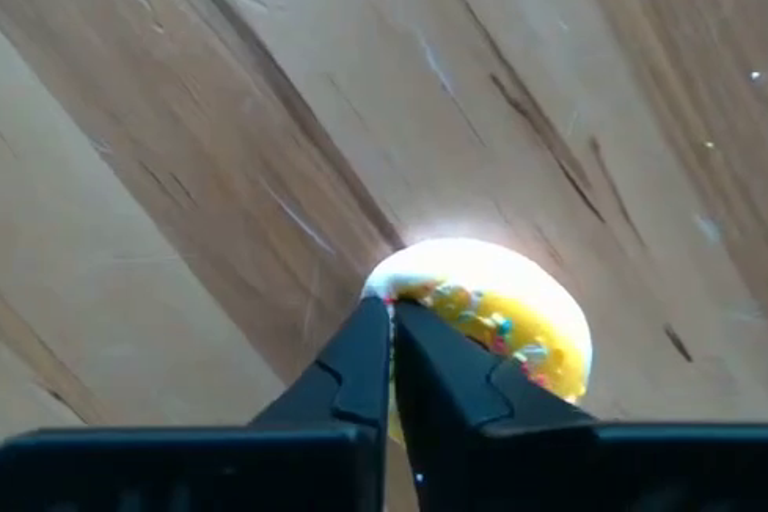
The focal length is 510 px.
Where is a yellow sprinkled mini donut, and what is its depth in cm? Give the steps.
Pixel: (490, 292)
Edge pixels: (398, 252), (591, 352)
Span in the image = √((591 - 398)² + (352 - 252)²) = 217 px
Physical span ≈ 4.2 cm
Depth = focal length × physical span / span in the image = 510 × 4.2 / 217 = 9.9 cm
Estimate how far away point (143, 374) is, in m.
0.123
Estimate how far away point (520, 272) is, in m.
0.097
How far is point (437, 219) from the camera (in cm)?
10.6
